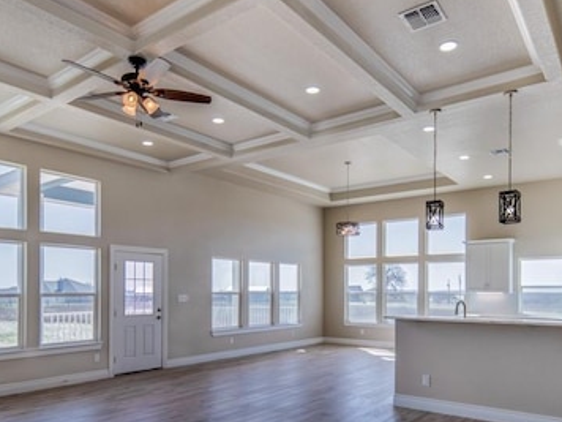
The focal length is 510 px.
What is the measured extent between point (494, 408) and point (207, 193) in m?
5.86

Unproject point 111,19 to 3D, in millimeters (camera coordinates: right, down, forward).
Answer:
(-1301, -1471, 3858)

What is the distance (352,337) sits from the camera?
11.3 meters

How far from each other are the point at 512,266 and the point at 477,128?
4.02 m

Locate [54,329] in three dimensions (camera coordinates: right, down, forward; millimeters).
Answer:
(-3050, 1587, 6933)

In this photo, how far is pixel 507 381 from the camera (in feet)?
16.6

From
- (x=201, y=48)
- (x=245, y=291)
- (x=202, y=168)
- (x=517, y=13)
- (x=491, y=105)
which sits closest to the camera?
(x=517, y=13)

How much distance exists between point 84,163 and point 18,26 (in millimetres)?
3588

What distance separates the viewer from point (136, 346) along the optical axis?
788cm

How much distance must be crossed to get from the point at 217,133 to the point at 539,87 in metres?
3.93

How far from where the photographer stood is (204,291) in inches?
357

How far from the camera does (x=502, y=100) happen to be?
5.07 m

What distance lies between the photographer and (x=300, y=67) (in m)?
4.68

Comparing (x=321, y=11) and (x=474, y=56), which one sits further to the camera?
(x=474, y=56)

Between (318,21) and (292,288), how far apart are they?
26.3ft

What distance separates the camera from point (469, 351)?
5295mm

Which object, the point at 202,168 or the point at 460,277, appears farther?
the point at 460,277

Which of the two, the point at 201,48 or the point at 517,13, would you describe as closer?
the point at 517,13

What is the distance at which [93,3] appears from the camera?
3.67 m

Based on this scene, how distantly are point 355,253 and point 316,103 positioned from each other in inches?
253

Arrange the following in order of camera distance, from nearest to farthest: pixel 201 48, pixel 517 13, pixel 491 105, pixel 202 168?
1. pixel 517 13
2. pixel 201 48
3. pixel 491 105
4. pixel 202 168

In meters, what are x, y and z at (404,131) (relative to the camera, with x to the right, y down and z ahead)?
(1.55, -0.99, 6.25)

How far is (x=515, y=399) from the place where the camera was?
5.01 meters
